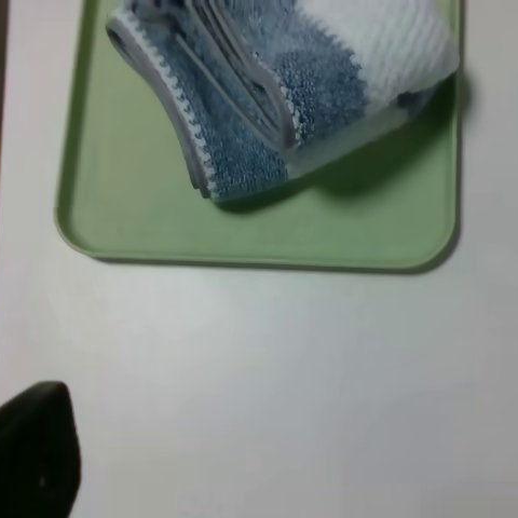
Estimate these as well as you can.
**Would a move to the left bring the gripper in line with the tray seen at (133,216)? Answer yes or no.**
Yes

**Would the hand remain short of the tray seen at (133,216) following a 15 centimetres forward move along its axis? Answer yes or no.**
Yes

